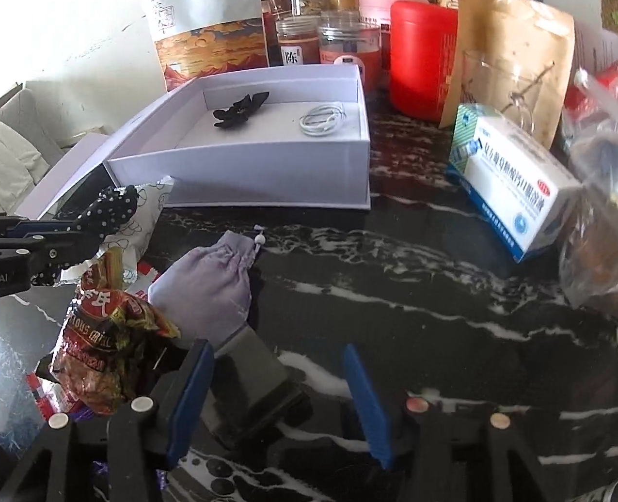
Between pixel column 252, row 117 and pixel column 288, row 264, the one that lies farther from the camera is pixel column 252, row 117.
Of pixel column 269, row 40 and pixel column 300, row 443, the lower depth value goes to pixel column 300, row 443.
Of pixel column 418, row 109 and pixel column 145, row 54, the one in front from the camera's view is pixel column 418, row 109.
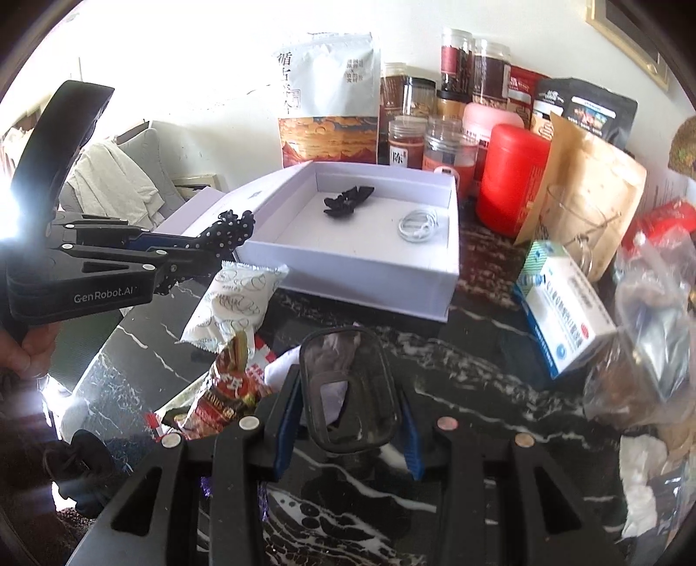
Between pixel column 532, row 355 and pixel column 375, row 205, the one that lies farther from the camera is pixel column 375, row 205.
Of pixel column 402, row 483 and pixel column 468, row 103, the lower depth value goes to pixel column 402, row 483.
Of pixel column 396, row 463 and pixel column 326, row 224, the one in front from the camera's view is pixel column 396, row 463.
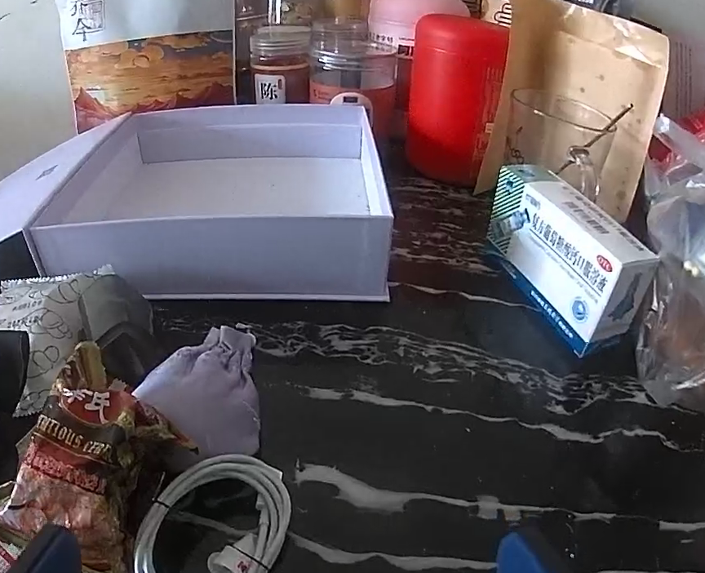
Between pixel column 250, row 2 and pixel column 299, row 362, the one that lies farther from the camera is pixel column 250, row 2.
Of pixel column 523, row 250 and pixel column 334, row 374, the lower depth value goes to pixel column 334, row 374.
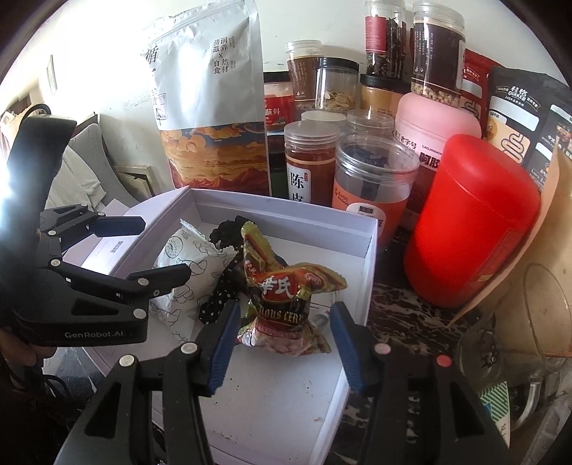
Between pixel column 259, row 279 and pixel column 429, row 288, the one that lies farther from the camera is pixel column 429, row 288.
Of pixel column 304, row 195 and pixel column 386, row 152, the lower depth value goes to pixel column 386, row 152.
